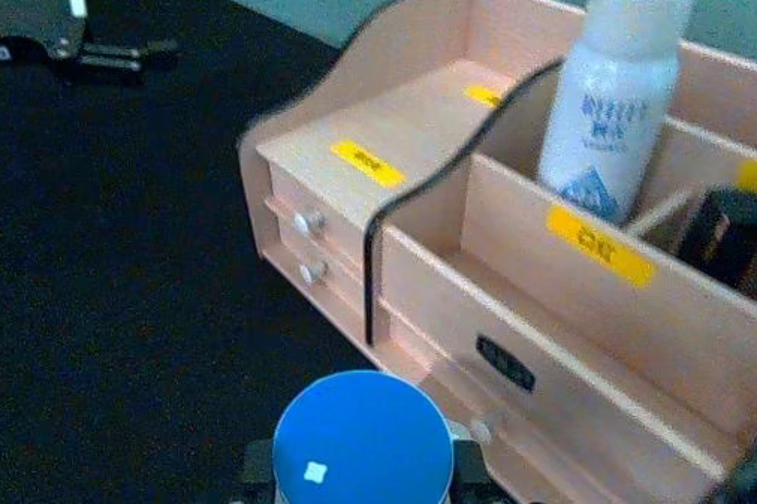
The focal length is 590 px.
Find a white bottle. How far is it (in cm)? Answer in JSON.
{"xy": [620, 71], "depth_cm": 21.9}
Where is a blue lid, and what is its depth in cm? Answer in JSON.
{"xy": [391, 474], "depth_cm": 14.8}
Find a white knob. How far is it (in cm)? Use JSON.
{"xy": [311, 220], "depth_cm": 31.7}
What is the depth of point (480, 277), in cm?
30.6
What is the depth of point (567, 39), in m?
0.34
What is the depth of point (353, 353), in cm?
33.3
